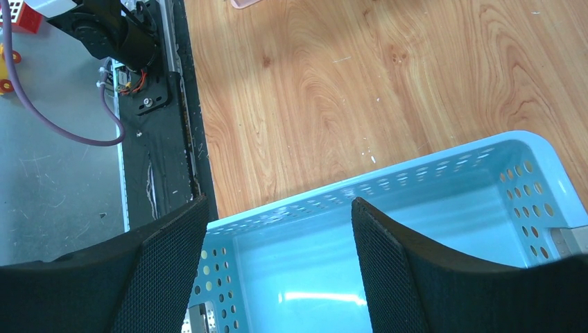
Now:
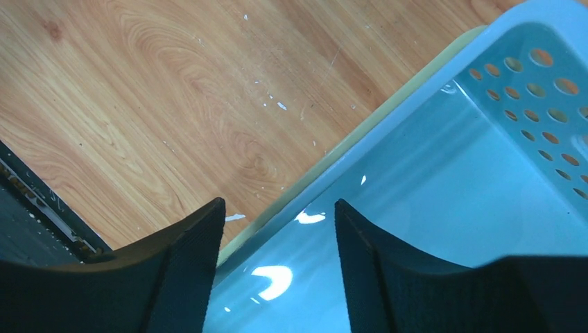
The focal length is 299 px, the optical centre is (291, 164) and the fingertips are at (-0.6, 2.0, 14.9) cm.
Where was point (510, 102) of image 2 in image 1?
[517, 201]
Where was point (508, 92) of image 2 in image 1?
[516, 192]
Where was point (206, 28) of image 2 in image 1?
[350, 95]
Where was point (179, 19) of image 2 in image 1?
[338, 84]
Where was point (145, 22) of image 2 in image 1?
[318, 78]
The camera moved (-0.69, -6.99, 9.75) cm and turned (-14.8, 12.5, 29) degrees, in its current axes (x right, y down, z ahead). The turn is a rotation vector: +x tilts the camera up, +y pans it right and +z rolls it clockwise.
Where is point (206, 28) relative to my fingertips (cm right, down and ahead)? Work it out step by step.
Match in image 1: (350, 95)
Lens distortion: small
Without the rotation = (350, 95) rotated by (14.8, -12.5, -29) degrees = (224, 4)
Parallax in y = 4 - 28 = -24 px
Pixels from centre = 4 - 164 = -160 px
Depth = (focal length × move down - pixels from centre × move ahead) / parallax = (299 × (-6.99) - (-160) × 9.75) / (-24) = (-2090.01 - (-1560)) / (-24) = -530.01 / (-24) = 22.1 cm
Right of the camera = (x - centre x) × depth / focal length = (206 - 291) × 22.1 / 299 = -6.3 cm
Down from the camera = (y - centre y) × depth / focal length = (28 - 164) × 22.1 / 299 = -10.1 cm
From the fingertips = (right, down, depth) - fingertips = (-6.3, -10.1, 22.1) - (-0.6, 2.0, 14.9) = (-5.7, -12.1, 7.2) cm
Would the fingertips close on that exact spot? no
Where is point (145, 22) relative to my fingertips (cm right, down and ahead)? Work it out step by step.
Match in image 1: (318, 78)
Lens distortion: small
Without the rotation = (318, 78) rotated by (14.8, -12.5, -29) degrees = (181, 0)
Parallax in x = 181 - 145 = 36 px
Pixels from centre = 181 - 291 = -110 px
Depth = (focal length × move right - pixels from centre × move ahead) / parallax = (299 × (-0.69) - (-110) × 9.75) / 36 = (-206.31 - (-1072.5)) / 36 = 866.19 / 36 = 24.1 cm
Right of the camera ≈ -11.9 cm
Down from the camera ≈ -11.5 cm
From the fingertips = (right, down, depth) - fingertips = (-11.9, -11.5, 24.1) - (-0.6, 2.0, 14.9) = (-11.3, -13.5, 9.2) cm
Would the fingertips close on that exact spot? no
